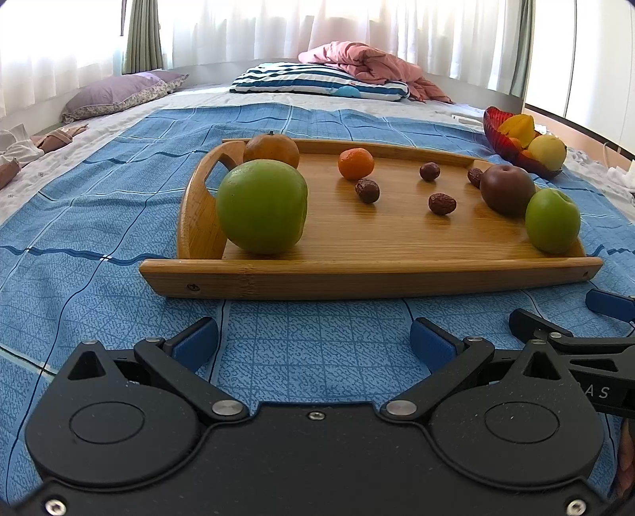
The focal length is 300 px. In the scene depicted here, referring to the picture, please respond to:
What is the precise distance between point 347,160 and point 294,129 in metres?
0.210

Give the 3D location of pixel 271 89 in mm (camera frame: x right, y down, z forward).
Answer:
(-174, -621, 1023)

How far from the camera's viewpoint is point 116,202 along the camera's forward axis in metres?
0.249

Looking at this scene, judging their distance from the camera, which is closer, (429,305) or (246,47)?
(429,305)

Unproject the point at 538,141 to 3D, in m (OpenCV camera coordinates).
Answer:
(0.456, -0.222, 0.451)

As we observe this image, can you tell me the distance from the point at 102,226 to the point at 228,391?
20.1 centimetres

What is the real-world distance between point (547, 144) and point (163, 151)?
683mm

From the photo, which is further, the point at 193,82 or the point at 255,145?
the point at 193,82

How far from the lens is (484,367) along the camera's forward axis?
77 millimetres

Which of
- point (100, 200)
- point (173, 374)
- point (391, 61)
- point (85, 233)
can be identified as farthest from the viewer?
point (391, 61)

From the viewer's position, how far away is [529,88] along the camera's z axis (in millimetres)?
1242

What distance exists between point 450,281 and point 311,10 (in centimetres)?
170.3

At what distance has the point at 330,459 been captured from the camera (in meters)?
0.045

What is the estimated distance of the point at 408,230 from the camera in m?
0.232

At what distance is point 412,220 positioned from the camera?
245mm

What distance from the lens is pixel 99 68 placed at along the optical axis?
0.926 m

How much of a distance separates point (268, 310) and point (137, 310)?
0.259 feet

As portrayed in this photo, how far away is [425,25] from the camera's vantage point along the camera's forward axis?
1249 millimetres

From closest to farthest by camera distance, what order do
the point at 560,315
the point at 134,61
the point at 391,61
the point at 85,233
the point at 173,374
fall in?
the point at 173,374, the point at 560,315, the point at 85,233, the point at 391,61, the point at 134,61

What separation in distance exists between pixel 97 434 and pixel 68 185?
1.271 ft

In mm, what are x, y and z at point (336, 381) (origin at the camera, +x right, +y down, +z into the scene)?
(9, 60, 126)

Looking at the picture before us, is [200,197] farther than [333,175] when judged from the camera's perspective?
No

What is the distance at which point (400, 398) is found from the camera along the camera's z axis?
63mm
